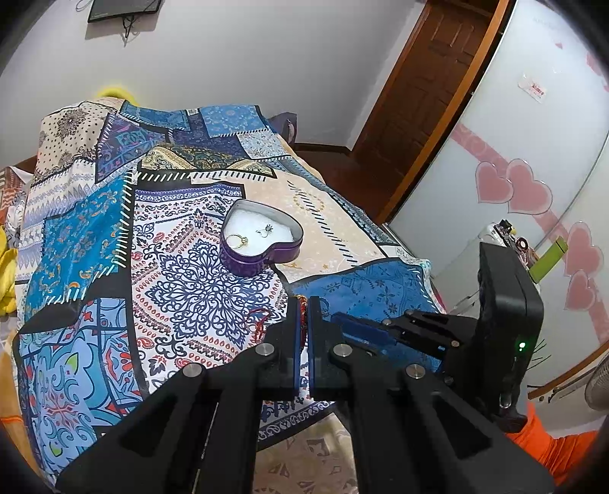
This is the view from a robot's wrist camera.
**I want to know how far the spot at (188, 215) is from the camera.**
27.1 centimetres.

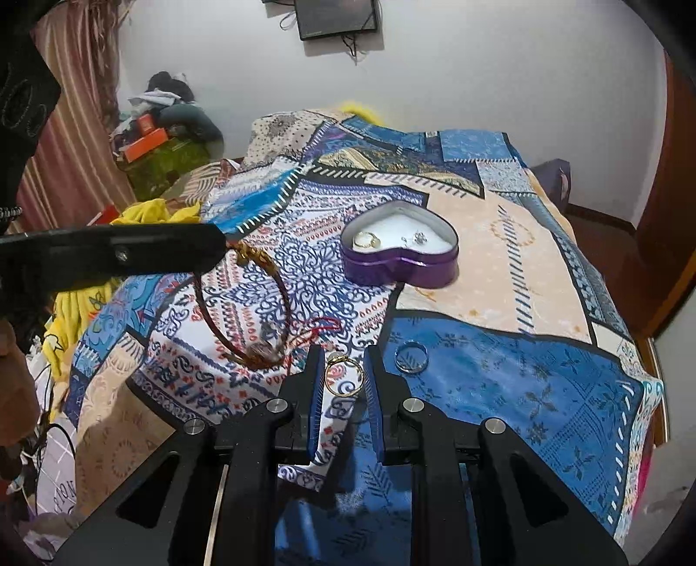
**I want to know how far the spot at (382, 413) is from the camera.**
7.7 centimetres.

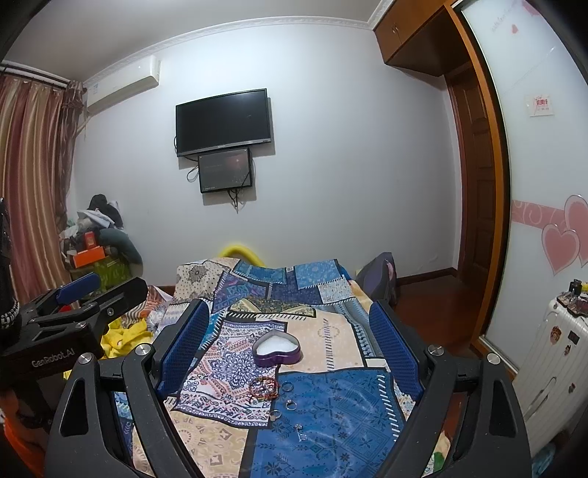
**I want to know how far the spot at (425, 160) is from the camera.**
163.9 centimetres.

